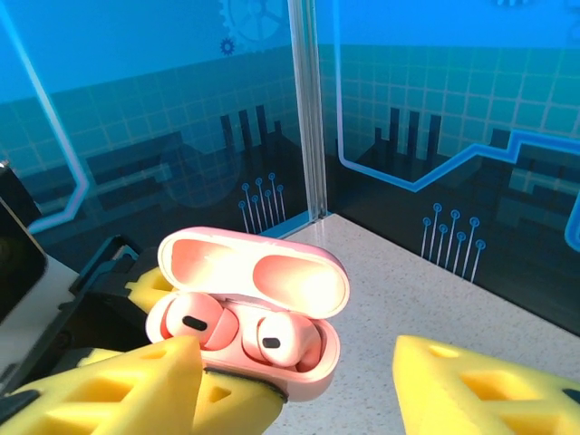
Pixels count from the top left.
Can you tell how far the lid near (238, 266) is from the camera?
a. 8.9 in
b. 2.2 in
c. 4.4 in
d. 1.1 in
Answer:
c
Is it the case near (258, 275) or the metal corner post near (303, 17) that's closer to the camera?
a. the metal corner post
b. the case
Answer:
b
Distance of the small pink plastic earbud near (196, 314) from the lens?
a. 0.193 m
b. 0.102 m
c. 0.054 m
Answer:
b
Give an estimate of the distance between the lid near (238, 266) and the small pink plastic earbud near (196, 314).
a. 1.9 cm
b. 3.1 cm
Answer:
a
